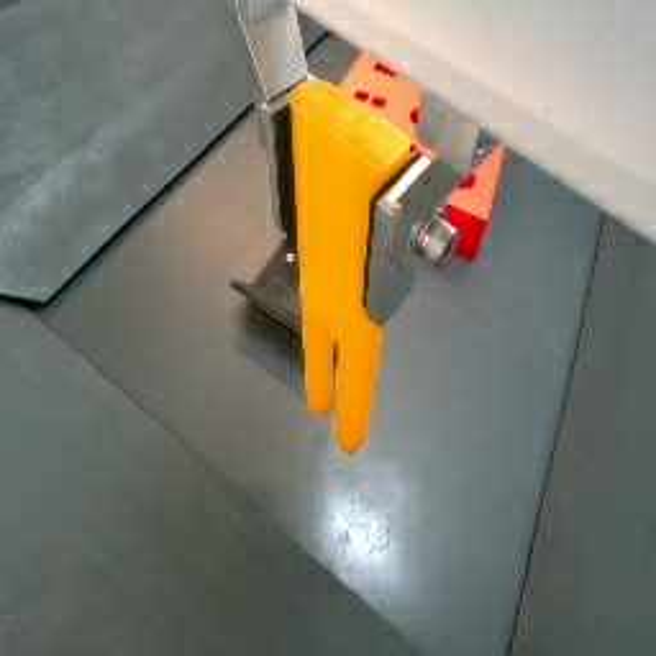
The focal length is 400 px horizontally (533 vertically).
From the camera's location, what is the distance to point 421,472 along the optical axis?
1.177 ft

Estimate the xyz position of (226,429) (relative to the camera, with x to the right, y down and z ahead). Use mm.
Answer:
(-87, 71, 372)

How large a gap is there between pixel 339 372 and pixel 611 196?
133mm

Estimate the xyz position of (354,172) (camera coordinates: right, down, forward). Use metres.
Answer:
(0.010, -0.034, 0.116)

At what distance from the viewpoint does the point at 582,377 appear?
38.9 cm

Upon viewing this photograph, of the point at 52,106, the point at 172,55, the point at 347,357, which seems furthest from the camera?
the point at 172,55

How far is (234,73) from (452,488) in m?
0.519

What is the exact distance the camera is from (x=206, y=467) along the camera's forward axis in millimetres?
340

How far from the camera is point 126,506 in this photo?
27.2cm

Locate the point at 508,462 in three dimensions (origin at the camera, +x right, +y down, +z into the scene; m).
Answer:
(0.173, 0.093, 0.365)

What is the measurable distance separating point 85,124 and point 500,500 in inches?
21.11

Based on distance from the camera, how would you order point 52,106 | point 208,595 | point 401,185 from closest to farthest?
point 401,185 < point 208,595 < point 52,106

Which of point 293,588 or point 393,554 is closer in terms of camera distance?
point 293,588

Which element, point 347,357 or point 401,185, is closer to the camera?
point 401,185

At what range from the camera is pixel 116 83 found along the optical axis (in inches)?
19.24

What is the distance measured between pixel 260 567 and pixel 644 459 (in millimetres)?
298

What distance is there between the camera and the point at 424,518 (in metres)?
0.340

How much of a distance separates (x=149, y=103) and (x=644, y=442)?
58.8 cm

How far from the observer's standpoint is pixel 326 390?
0.715 feet

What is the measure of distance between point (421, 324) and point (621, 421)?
7.34 inches

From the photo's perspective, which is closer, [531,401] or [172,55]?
[531,401]

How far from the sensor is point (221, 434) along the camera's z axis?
36.9 cm

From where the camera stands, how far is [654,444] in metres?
0.308
